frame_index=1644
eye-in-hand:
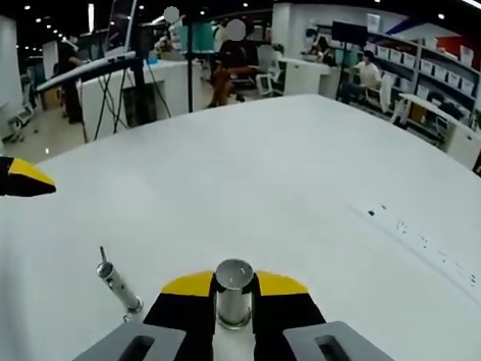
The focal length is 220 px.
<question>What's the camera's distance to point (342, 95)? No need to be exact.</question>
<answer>3.6 meters from the camera.</answer>
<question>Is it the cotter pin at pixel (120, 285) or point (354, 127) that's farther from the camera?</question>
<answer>Point (354, 127), it's more distant.</answer>
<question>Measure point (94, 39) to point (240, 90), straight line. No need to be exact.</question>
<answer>Roughly 3.9 meters in a straight line.</answer>
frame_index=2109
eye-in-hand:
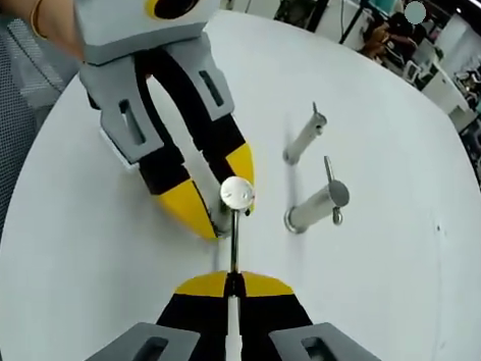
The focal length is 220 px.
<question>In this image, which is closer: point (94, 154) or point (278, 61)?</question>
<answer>point (94, 154)</answer>
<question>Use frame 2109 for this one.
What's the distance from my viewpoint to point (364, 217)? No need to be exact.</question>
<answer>Looks like 0.2 meters.</answer>
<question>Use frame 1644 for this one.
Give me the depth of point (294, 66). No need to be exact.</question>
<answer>It's roughly 3.0 meters from the lens.</answer>
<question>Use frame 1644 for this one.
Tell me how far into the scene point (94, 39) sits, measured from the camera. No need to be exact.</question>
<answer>Maybe 3.2 meters.</answer>
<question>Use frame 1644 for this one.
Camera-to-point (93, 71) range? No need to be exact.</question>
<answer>I'd say 0.4 meters.</answer>
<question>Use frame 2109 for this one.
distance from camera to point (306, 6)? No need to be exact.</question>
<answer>Estimated at 1.5 meters.</answer>
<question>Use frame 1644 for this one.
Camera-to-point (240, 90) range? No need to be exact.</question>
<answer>Maybe 2.3 meters.</answer>
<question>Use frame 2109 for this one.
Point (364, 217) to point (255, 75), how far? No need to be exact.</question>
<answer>Roughly 0.2 meters.</answer>
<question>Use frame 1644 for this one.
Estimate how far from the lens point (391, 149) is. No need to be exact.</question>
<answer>It's roughly 0.5 meters from the lens.</answer>
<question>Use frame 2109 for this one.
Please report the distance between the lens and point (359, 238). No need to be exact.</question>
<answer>Roughly 0.2 meters from the viewpoint.</answer>
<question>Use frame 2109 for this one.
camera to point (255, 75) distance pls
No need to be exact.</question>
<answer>I'd say 0.3 meters.</answer>
